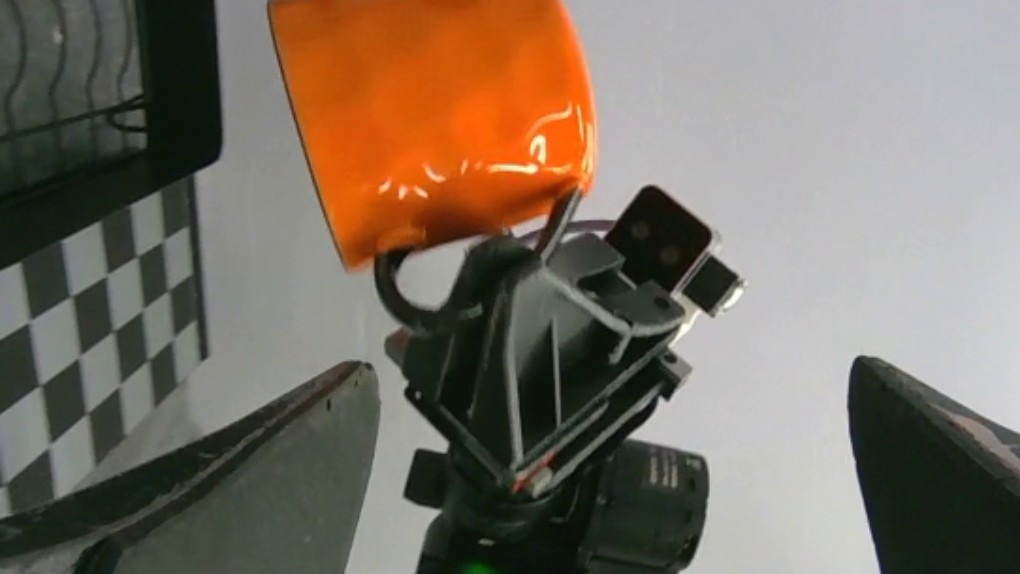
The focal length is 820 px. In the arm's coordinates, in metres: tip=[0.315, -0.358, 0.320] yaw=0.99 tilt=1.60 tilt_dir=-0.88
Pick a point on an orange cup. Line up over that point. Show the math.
Orange cup: at (437, 74)
Where the gripper would land: left of the picture
Gap right in the picture: about -0.055 m (measured in the arm's xy plane; from this camera angle, the point appears right of the landing spot)
Gap up in the picture: about -0.104 m
Picture right, in the arm's axes = (cos(yaw), sin(yaw)) = (cos(0.99), sin(0.99)) = (0.549, 0.836)
Picture up, in the arm's axes = (-sin(yaw), cos(yaw)) = (-0.836, 0.549)
Move = gap right * picture right + gap up * picture up = -0.055 * (0.549, 0.836) + (-0.104) * (-0.836, 0.549) = (0.057, -0.103) m
Target = tip + move = (0.315, -0.358) + (0.057, -0.103) = (0.372, -0.461) m
Distance to move = sqrt(0.057^2 + (-0.103)^2) = 0.118 m
Lined up already (within 0.02 m)? 0.118 >= 0.02, so no
